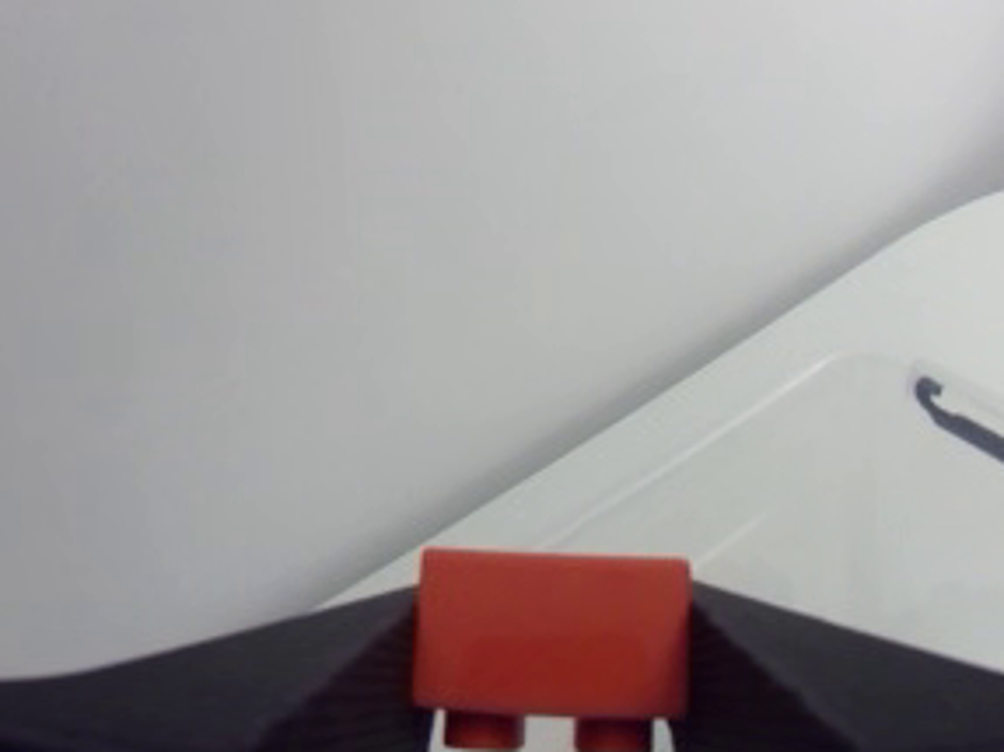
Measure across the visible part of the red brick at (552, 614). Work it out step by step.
Physical size ≈ 1.9 cm
Edges: (548, 714), (555, 553)
Apparent size = √((555 − 548)² + (714 − 553)²) = 161 px
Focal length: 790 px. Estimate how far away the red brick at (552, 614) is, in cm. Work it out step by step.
Depth = focal length × physical size / apparent size = 790 × 1.9 / 161 = 9.3 cm
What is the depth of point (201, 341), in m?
0.412
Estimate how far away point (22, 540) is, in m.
0.393
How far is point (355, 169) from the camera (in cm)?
42.2
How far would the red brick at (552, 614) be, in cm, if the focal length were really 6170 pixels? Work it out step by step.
Depth = focal length × physical size / apparent size = 6170 × 1.9 / 161 = 72.8 cm
